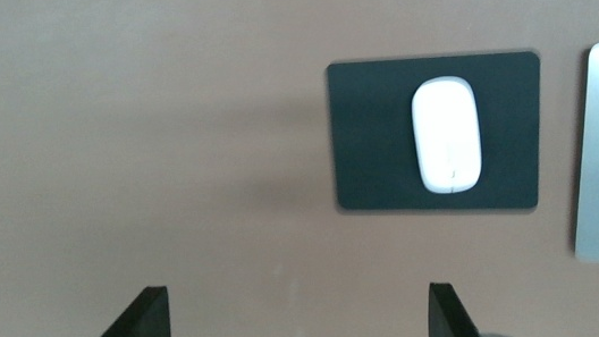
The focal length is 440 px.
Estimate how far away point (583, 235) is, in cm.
43.3
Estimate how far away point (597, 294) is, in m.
0.45
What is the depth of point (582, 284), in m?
0.45
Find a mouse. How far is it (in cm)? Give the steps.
Pixel: (445, 118)
Opposite edges: (439, 77), (455, 191)
Size in the image = √((455 - 439)² + (191 - 77)²) = 115 px
Actual size ≈ 11.5 cm
Depth = focal length × actual size / size in the image = 440 × 11.5 / 115 = 44.0 cm
